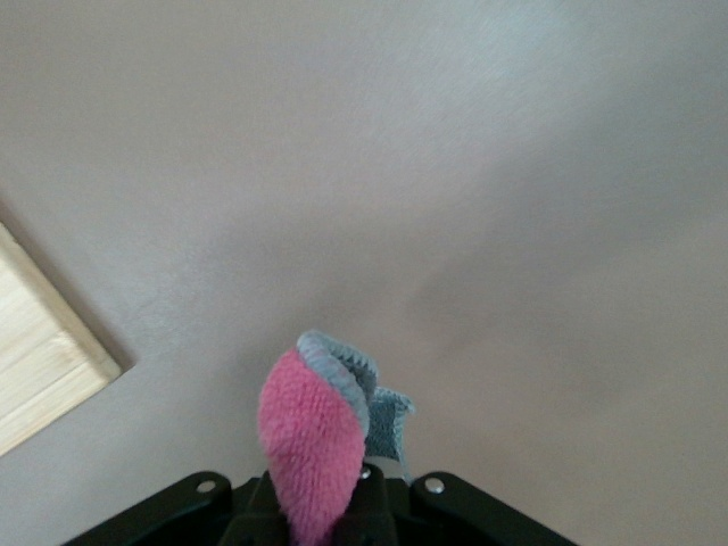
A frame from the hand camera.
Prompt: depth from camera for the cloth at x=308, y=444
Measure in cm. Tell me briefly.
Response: In camera coordinates, the cloth at x=308, y=444 has a depth of 10.5 cm.

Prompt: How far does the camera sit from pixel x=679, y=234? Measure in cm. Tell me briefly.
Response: The z-distance from the camera to pixel x=679, y=234 is 24.9 cm.

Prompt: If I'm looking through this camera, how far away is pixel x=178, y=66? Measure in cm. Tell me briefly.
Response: The camera is separated from pixel x=178, y=66 by 23.9 cm.

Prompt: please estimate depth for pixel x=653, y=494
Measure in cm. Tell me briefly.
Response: The distance from the camera to pixel x=653, y=494 is 28.4 cm.

